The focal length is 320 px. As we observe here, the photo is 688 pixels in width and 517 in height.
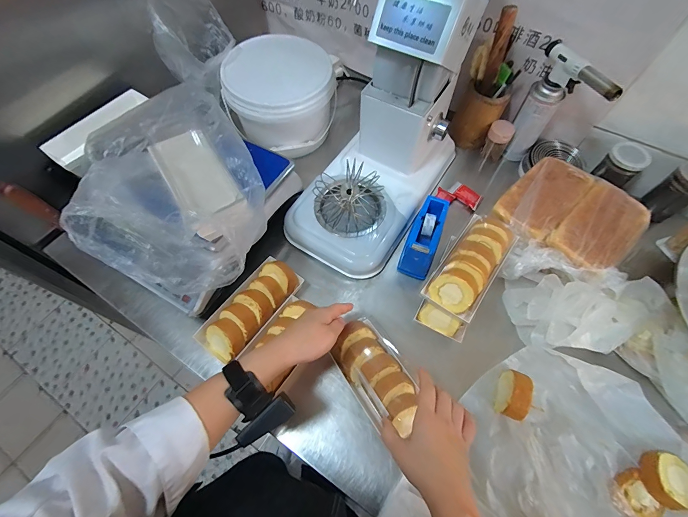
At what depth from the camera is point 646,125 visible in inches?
24.13

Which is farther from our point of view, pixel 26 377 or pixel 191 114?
pixel 26 377

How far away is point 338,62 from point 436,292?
2.293 feet

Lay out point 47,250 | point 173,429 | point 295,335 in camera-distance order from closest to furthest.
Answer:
1. point 173,429
2. point 295,335
3. point 47,250

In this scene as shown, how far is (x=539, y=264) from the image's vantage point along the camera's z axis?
0.54 metres

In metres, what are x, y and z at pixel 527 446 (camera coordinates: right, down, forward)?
(0.265, 0.272, 0.469)

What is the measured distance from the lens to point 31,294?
4.479 ft

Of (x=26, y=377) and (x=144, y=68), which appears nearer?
(x=144, y=68)

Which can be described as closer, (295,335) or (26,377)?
(295,335)

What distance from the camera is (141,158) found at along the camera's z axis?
0.51 m

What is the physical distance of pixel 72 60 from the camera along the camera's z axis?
0.71 metres

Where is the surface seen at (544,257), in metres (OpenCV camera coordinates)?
(0.333, -0.001, 0.539)

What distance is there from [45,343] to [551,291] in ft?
5.71

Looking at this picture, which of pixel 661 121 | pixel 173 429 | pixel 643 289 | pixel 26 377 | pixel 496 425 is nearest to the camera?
pixel 173 429

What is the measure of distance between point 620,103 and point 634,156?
0.10 meters

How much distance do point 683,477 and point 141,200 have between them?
848 mm

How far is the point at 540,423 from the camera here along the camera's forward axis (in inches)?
19.38

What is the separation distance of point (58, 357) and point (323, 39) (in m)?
1.51

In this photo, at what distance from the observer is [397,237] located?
24.72 inches

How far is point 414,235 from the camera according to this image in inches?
23.20

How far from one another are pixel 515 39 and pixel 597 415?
2.223ft

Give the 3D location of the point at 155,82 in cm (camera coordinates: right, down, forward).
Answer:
(-40.6, -37.9, 69.8)

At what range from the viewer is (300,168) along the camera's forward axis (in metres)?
0.80
